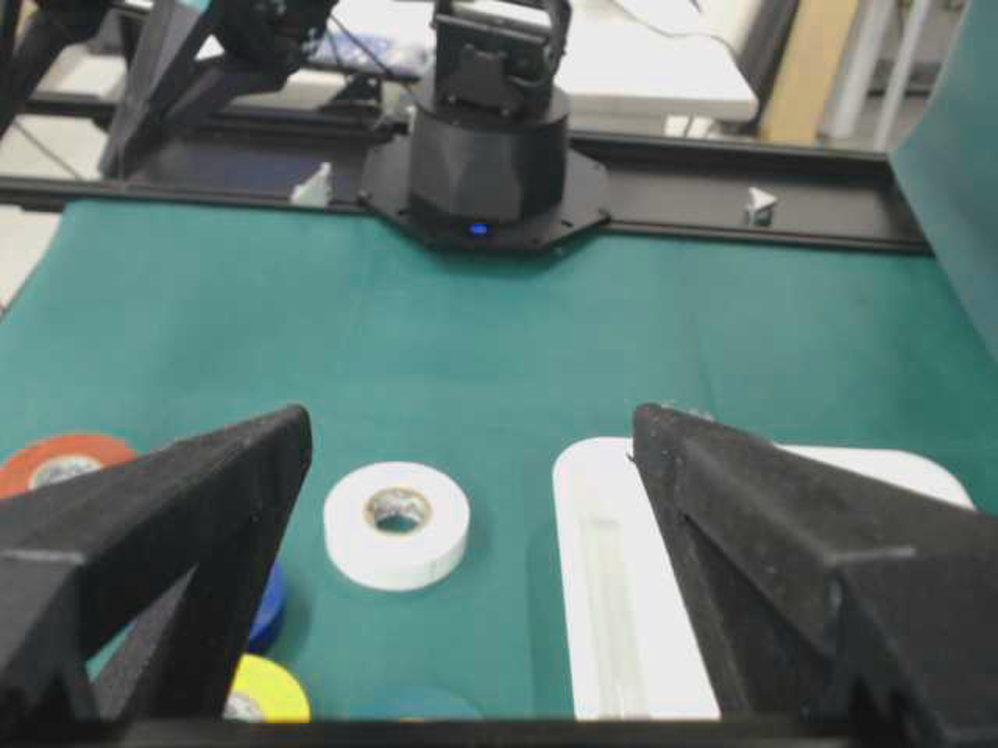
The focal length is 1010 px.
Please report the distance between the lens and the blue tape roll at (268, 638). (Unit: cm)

46.4 centimeters

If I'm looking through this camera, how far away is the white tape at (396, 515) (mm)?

535 millimeters

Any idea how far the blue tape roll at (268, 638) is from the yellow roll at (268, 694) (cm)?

4.1 centimeters

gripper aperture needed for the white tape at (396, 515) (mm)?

71 millimeters

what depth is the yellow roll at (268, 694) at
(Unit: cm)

42.6 centimeters

